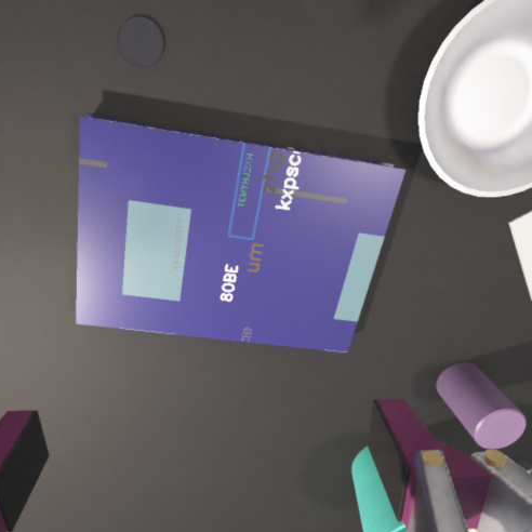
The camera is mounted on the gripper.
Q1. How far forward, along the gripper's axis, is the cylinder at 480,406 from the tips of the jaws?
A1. Ignoring sideways offset, the cylinder at 480,406 is ahead of the fingertips along the gripper's pointing direction by 15.4 centimetres.

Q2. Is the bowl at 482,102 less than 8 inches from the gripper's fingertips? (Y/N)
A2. N

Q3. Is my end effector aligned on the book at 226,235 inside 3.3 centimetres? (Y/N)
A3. Y

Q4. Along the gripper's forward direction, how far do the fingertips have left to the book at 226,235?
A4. For the fingertips to be even with the book at 226,235, the arm must advance 17.0 centimetres.

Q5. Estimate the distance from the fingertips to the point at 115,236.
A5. Measured from the fingertips, the point at 115,236 is 17.8 centimetres away.

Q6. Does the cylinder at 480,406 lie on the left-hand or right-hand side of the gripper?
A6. To bring the tool in line with the cylinder at 480,406, nudge it right.

